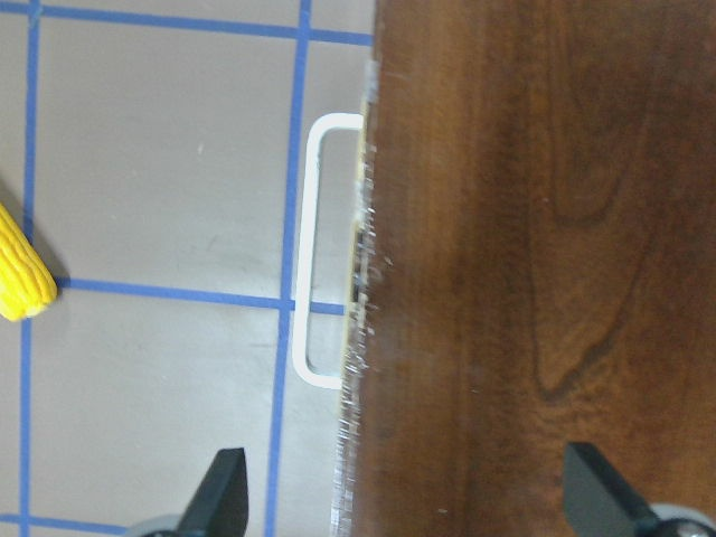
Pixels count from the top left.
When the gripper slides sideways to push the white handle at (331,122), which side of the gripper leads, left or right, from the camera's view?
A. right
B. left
B
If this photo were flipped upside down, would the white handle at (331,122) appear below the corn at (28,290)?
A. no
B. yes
B
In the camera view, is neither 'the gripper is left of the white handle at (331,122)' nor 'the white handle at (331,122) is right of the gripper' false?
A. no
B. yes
A
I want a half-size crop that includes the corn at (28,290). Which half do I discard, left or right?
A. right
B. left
A
